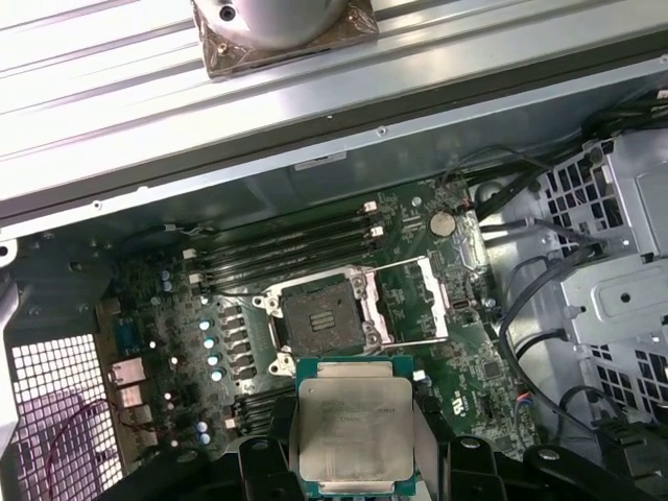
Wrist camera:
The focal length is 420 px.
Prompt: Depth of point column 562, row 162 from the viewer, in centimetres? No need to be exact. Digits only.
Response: 31

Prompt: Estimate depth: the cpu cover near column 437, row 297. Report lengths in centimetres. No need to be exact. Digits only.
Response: 33

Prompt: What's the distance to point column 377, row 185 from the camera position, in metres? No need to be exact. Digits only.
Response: 0.33

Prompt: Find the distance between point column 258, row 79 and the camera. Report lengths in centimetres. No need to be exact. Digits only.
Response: 38

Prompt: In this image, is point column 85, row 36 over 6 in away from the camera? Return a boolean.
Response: True

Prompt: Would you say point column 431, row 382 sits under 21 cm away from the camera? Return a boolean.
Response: False

